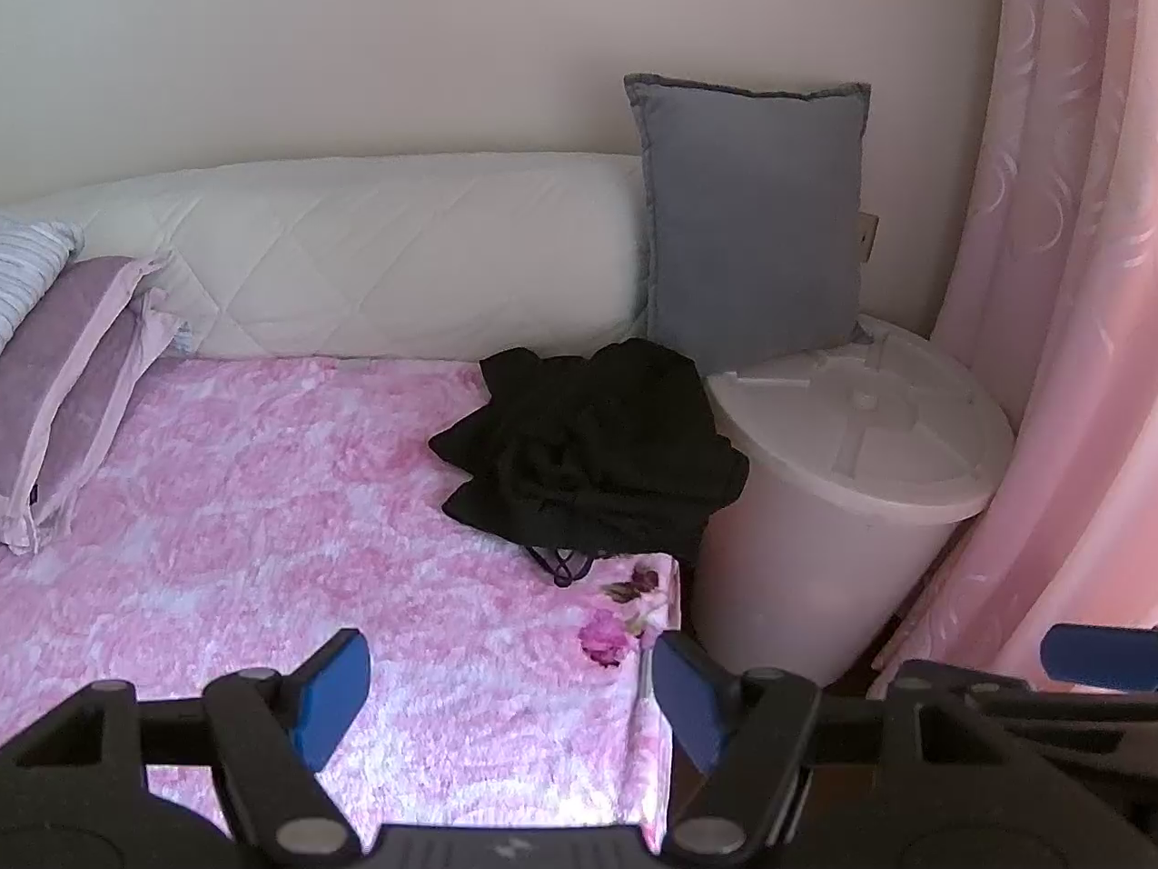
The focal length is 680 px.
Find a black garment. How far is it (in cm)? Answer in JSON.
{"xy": [603, 454], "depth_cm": 72.1}
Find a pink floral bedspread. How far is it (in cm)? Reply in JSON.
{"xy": [260, 511], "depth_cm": 79.0}
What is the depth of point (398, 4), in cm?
86.0
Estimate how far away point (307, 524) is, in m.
0.770
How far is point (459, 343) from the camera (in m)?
0.982
